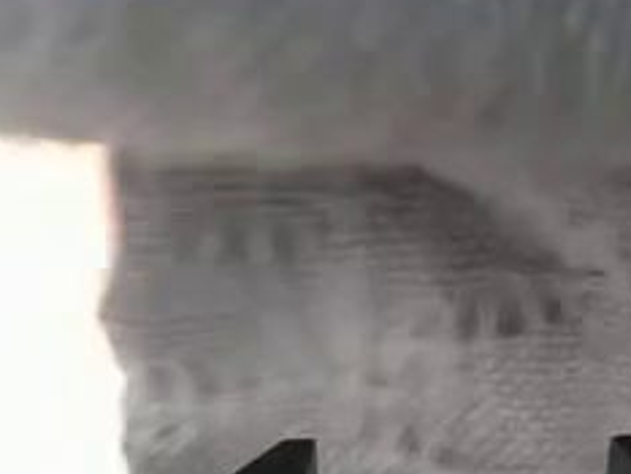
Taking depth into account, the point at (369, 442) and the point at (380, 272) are 28 mm apart.
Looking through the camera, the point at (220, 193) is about 142 mm away.
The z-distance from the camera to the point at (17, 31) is 136 mm.
